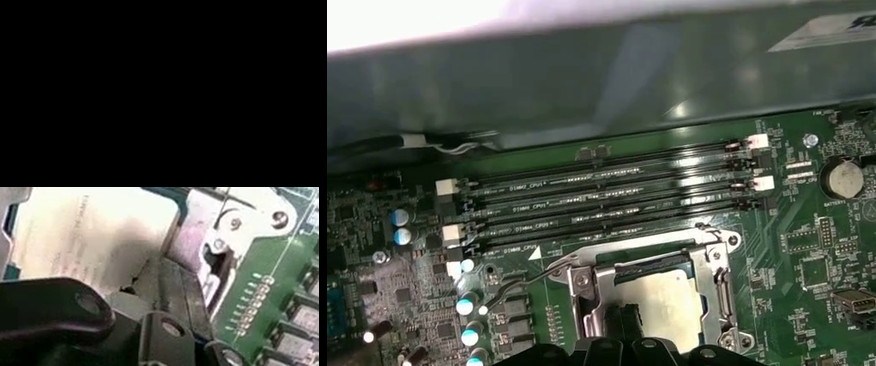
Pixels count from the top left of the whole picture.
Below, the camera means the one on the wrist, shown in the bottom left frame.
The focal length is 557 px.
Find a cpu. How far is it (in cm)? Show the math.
Location: (84, 226)
Opposite edges: (16, 211), (159, 254)
Span in pixels = √((159 - 16)² + (254 - 211)²) = 149 px
Actual span ≈ 4.3 cm
Depth = focal length · actual span / span in pixels = 557 · 4.3 / 149 = 16.1 cm
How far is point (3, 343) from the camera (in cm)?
9.5
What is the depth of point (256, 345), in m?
0.181
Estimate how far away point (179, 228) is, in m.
0.158
